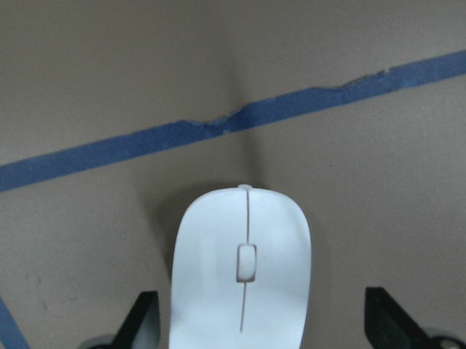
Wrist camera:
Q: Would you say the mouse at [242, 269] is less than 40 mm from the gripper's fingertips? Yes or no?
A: yes
